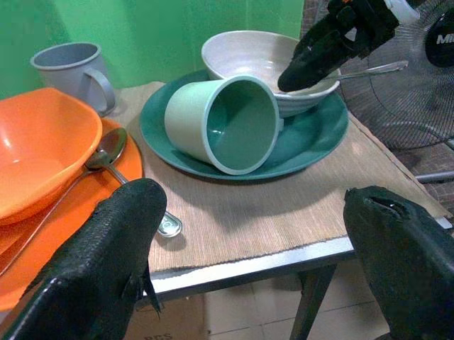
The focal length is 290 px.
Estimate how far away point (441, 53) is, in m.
0.50
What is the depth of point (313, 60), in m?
0.24
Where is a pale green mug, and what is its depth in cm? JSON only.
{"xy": [224, 122], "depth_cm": 29.1}
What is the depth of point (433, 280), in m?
0.06
